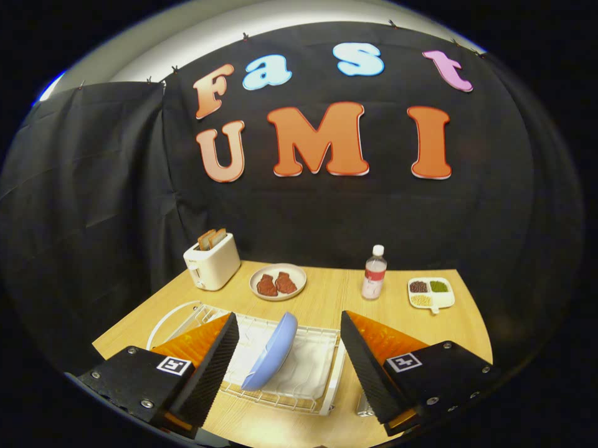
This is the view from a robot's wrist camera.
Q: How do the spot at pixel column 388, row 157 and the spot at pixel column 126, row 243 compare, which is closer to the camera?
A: The spot at pixel column 388, row 157
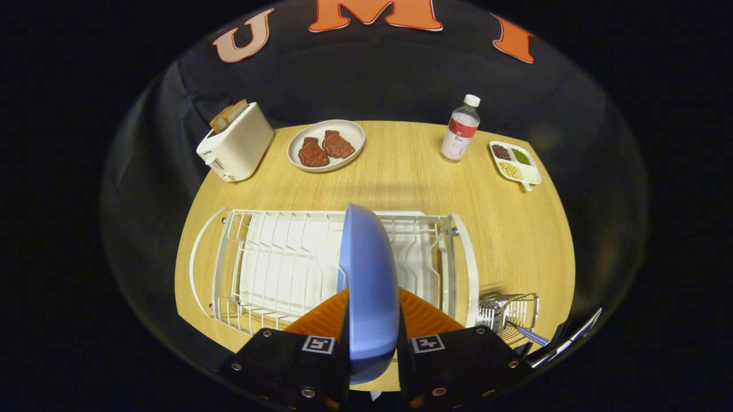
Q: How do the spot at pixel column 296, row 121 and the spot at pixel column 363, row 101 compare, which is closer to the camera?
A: The spot at pixel column 363, row 101
